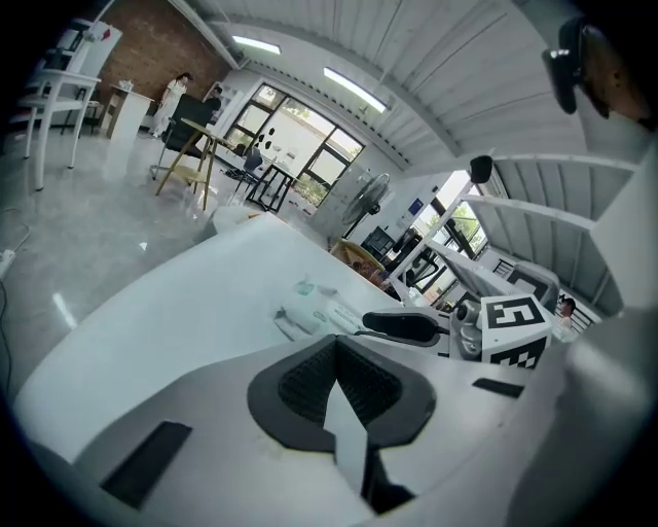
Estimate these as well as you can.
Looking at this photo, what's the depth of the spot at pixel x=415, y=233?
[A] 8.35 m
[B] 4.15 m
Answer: B
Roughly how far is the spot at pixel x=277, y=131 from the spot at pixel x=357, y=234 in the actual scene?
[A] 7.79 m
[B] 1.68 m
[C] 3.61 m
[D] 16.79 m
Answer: C
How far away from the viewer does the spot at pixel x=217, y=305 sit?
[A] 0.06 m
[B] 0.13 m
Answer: B
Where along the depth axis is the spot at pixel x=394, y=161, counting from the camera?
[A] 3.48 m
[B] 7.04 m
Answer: A
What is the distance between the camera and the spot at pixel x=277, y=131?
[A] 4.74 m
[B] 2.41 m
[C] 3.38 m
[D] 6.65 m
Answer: C
